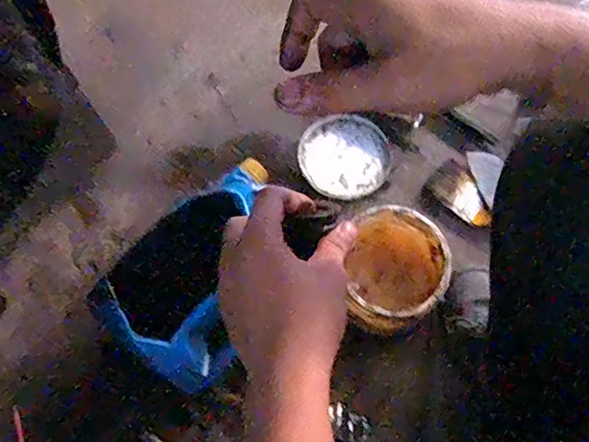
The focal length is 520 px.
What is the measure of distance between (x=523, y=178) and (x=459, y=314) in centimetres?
38.1

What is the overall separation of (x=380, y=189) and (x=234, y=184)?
0.819ft

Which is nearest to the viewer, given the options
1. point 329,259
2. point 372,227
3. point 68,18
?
point 329,259

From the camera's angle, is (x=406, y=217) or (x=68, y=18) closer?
(x=406, y=217)

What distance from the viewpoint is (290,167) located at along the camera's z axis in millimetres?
857

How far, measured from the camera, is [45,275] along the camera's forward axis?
31.92 inches

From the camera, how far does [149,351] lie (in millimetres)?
659

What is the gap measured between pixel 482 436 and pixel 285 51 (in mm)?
340

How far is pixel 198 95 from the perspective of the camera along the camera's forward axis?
93.4 cm

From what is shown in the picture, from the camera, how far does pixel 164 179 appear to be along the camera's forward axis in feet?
2.860

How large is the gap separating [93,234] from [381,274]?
1.482 feet

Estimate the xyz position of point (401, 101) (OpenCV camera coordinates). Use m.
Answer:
(0.058, -0.066, 0.280)

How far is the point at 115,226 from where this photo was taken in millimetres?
858

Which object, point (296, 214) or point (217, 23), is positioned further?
point (217, 23)

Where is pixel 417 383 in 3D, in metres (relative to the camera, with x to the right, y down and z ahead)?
(0.173, 0.228, 0.711)

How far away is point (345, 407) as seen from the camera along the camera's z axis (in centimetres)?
71.0

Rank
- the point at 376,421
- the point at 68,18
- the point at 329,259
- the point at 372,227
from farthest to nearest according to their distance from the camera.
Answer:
the point at 68,18 > the point at 372,227 > the point at 376,421 > the point at 329,259

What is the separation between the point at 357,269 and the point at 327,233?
405mm

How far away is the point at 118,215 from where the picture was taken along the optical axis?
2.817ft

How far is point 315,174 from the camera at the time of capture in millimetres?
859

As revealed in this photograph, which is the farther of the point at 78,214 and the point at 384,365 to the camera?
the point at 78,214

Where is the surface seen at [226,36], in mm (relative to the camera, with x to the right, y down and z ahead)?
(-128, -354, 1022)

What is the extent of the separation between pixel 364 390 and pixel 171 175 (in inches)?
17.97
